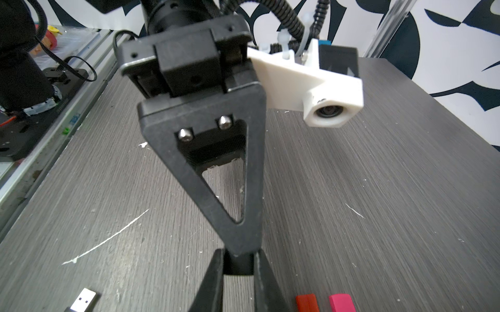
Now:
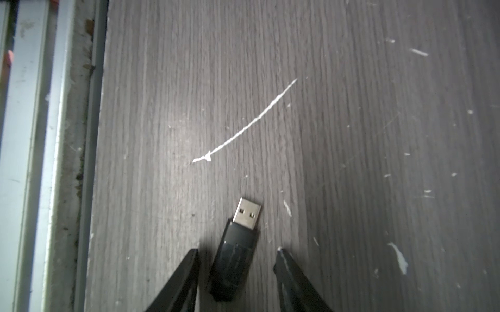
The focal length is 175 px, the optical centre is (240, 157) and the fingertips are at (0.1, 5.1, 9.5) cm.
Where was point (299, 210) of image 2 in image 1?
[125, 295]
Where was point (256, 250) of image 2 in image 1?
out of view
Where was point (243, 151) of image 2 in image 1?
[101, 255]
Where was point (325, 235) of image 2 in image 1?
out of view
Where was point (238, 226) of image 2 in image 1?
[73, 310]
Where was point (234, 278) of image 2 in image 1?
out of view
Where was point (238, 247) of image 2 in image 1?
out of view
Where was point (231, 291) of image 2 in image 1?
out of view
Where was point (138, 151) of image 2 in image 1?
[24, 258]
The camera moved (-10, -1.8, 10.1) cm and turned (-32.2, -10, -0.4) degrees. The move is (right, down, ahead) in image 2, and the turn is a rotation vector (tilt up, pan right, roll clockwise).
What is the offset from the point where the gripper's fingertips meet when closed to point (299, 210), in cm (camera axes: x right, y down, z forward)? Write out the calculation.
Match in image 1: (125, 295)
Lens distortion: small
Corrected for the turn = (125, 295) rotated by (32.2, 10, 0.4) degrees = (182, 170)
Shift in x = 182 - 299 = -117 px
Pixels from centre = 182 - 240 = -58 px
Depth = (focal length · move right - pixels from centre · move ahead) / shift = (175 · (-10) - (-58) · 10.1) / (-117) = (-1750 - (-585.8)) / (-117) = -1164.2 / (-117) = 10.0 cm
Right of the camera ≈ 3.3 cm
Down from the camera ≈ 2.8 cm
From the fingertips = (right, down, depth) - fingertips = (3.3, 2.8, 10.0) - (0.1, 5.1, 9.5) = (3.2, -2.3, 0.5) cm
Is that point where the fingertips would close? no
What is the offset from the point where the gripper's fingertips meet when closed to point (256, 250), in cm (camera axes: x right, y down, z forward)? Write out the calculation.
Match in image 1: out of view, so can't triangulate
Estimated depth ≈ 9.8 cm
Right of the camera ≈ 0.9 cm
Down from the camera ≈ 4.9 cm
From the fingertips = (right, down, depth) - fingertips = (0.9, 4.9, 9.8) - (0.1, 5.1, 9.5) = (0.8, -0.2, 0.3) cm
Is that point where the fingertips would close? yes
